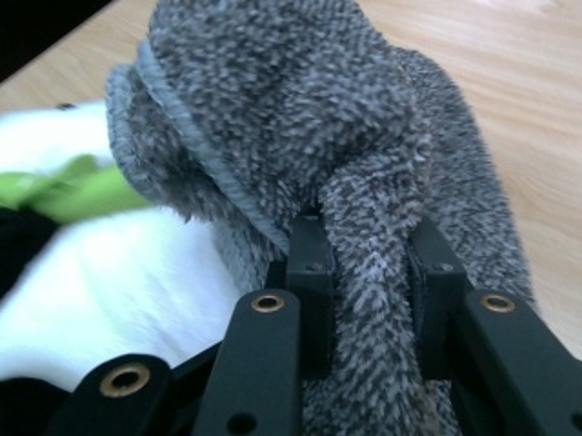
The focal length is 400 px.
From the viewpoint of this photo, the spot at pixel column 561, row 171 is 0.206 meters away.
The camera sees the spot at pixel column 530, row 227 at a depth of 0.195 meters.
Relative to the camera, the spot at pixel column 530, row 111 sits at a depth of 0.233 meters.
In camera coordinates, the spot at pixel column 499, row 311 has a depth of 0.066 meters.
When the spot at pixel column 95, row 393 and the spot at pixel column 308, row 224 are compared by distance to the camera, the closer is the spot at pixel column 95, row 393.
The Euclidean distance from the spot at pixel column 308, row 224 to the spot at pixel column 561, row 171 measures 0.186 meters.
